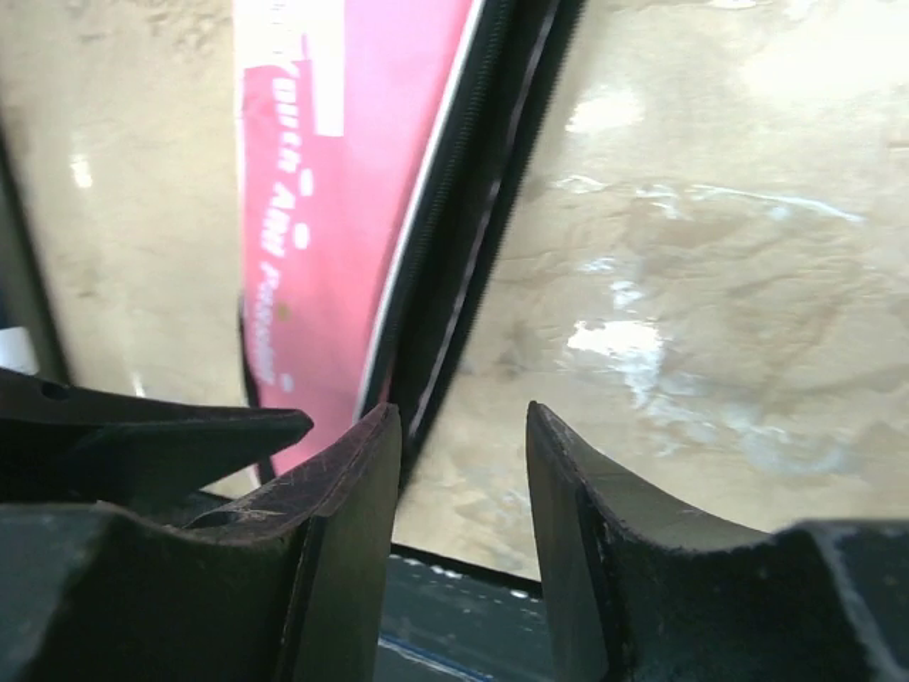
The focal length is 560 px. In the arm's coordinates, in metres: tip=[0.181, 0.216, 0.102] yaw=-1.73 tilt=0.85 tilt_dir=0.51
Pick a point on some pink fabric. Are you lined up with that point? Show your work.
Pink fabric: pixel (330, 152)
Going straight down, the gripper lands at: (595, 348)
Error right in the image ~ -0.097 m
Error up in the image ~ 0.077 m
Image right, in the arm's axes = (cos(yaw), sin(yaw)) = (cos(-1.73), sin(-1.73)) = (-0.159, -0.987)
Image up, in the arm's axes = (-sin(yaw), cos(yaw)) = (0.987, -0.159)
Move = error right * image right + error up * image up = -0.097 * (-0.159, -0.987) + 0.077 * (0.987, -0.159) = (0.091, 0.083) m
Goal = tip + move = (0.181, 0.216) + (0.091, 0.083) = (0.272, 0.299) m
Length of the move = sqrt(0.091**2 + 0.083**2) = 0.123 m
Lined up (within 0.02 m)? 0.123 >= 0.02, so no
